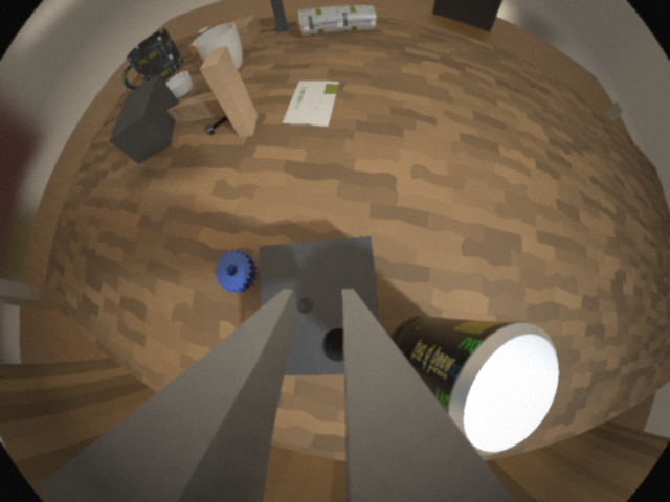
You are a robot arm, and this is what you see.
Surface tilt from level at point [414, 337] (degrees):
90
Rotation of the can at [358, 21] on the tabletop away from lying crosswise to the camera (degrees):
8
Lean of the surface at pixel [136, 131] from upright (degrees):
0
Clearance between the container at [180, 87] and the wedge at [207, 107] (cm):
2.9
